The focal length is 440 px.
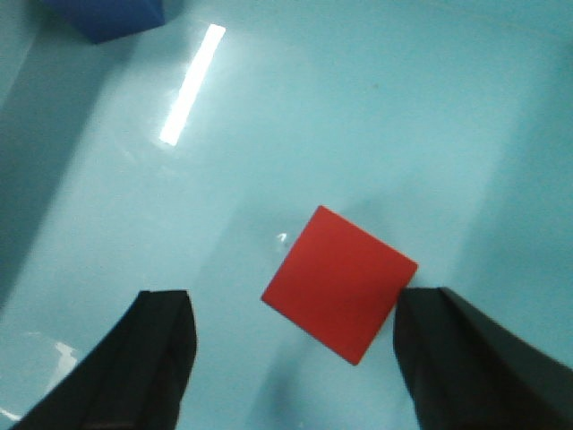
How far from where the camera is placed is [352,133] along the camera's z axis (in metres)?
0.18

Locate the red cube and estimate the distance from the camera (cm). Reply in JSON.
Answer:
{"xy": [340, 282], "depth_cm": 13.4}

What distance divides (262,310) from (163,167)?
76 millimetres

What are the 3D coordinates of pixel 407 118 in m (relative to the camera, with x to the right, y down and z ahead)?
(0.049, -0.033, 0.183)

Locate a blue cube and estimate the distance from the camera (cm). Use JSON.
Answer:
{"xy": [117, 18], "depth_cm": 19.2}

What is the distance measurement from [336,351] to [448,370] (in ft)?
0.17

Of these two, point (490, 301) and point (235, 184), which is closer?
point (490, 301)

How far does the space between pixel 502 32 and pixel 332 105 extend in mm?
73

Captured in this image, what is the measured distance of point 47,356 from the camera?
190mm

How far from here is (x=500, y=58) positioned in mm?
181

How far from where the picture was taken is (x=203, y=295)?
0.18m

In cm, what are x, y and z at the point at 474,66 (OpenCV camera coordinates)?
(7.6, -5.4, 18.2)

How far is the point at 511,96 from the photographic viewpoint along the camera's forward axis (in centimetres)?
17.8

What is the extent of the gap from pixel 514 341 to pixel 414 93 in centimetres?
12.3

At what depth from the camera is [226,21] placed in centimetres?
20.3

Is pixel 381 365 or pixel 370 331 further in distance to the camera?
pixel 381 365

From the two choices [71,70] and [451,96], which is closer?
[451,96]

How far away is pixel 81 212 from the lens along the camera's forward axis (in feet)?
0.65

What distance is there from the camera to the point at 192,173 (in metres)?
0.19
